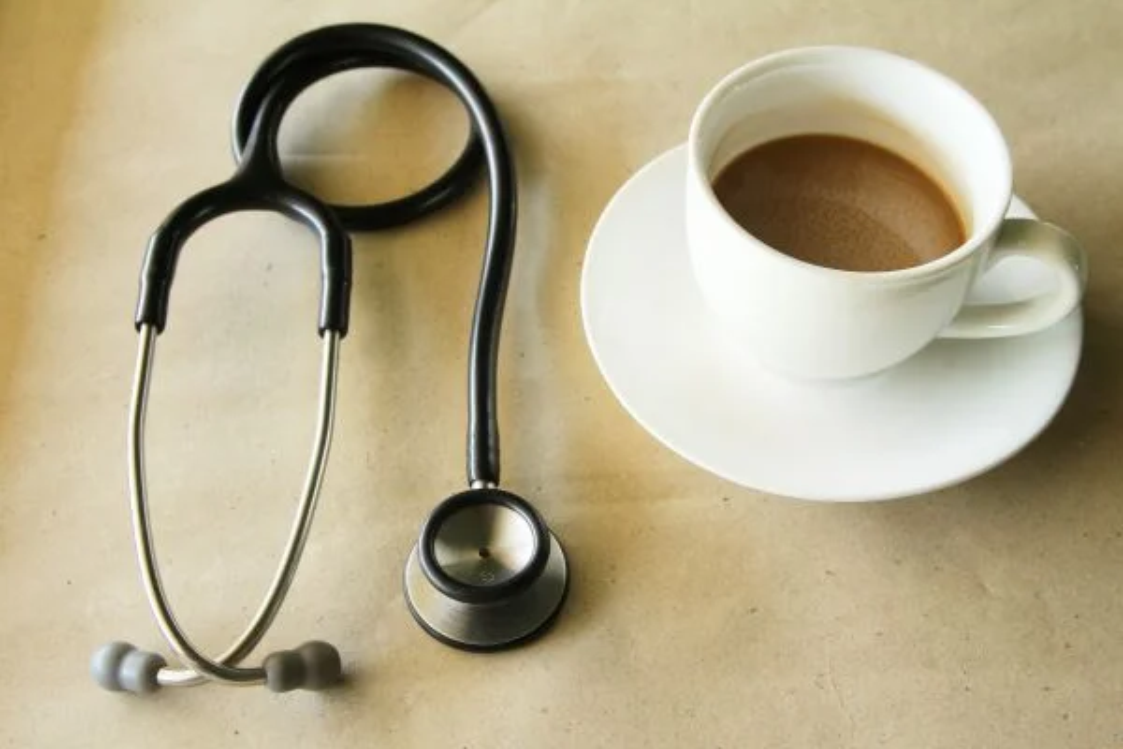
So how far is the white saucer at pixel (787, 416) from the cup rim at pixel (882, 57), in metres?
Somewhere around 0.104 m.
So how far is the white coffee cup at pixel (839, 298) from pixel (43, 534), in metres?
Somewhere around 0.236 m.
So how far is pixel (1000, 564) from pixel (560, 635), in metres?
Somewhere around 0.123 m.
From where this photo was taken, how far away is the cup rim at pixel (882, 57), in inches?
I'd estimate 19.6 in.
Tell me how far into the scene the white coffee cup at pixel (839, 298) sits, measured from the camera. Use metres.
It's 0.457 m away.
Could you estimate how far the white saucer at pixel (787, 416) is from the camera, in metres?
Maybe 0.495 m.
